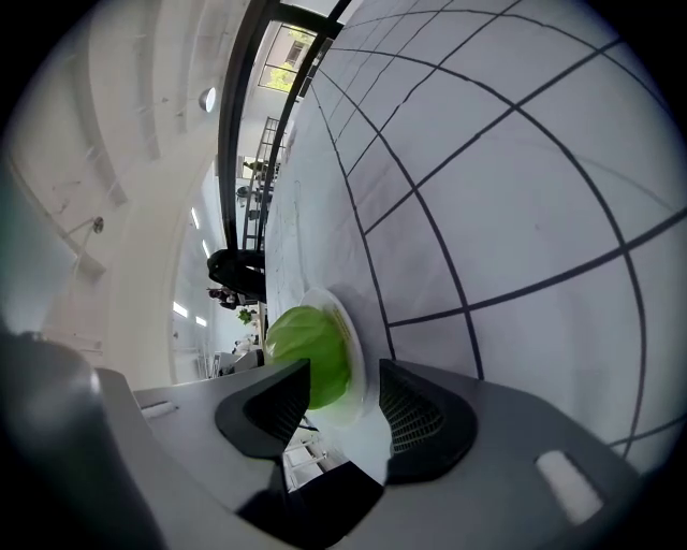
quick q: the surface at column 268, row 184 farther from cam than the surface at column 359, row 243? yes
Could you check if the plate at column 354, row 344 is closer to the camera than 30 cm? yes
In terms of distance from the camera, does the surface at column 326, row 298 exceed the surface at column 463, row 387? yes
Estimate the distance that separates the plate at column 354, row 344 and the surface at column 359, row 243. roughly 7.9 cm
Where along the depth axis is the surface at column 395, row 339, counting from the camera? roughly 9.3 cm
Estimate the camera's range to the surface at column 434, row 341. roughly 7.0 cm
